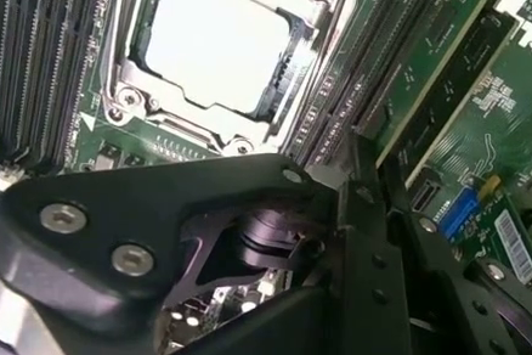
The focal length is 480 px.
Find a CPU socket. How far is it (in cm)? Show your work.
Location: (231, 16)
Endpoints: (119, 7), (330, 52)
Size in the image = √((330 - 119)² + (52 - 7)²) = 216 px
Physical size ≈ 7.5 cm
Depth = focal length × physical size / size in the image = 480 × 7.5 / 216 = 16.7 cm
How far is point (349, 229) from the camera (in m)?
0.105
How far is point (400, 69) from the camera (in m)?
0.173
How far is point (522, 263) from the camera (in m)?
0.149
